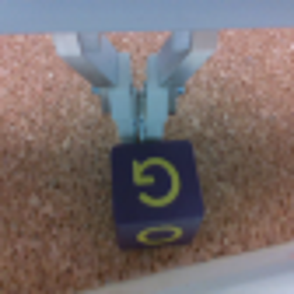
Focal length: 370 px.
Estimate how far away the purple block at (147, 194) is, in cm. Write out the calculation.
Actual span: about 3.3 cm
Edge pixels: (113, 194), (197, 194)
Span in pixels = 197 - 113 = 84 px
Depth = focal length * actual span / span in pixels = 370 * 3.3 / 84 = 14.5 cm
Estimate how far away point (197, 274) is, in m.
0.17
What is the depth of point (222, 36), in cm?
24.4
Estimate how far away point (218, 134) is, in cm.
20.4
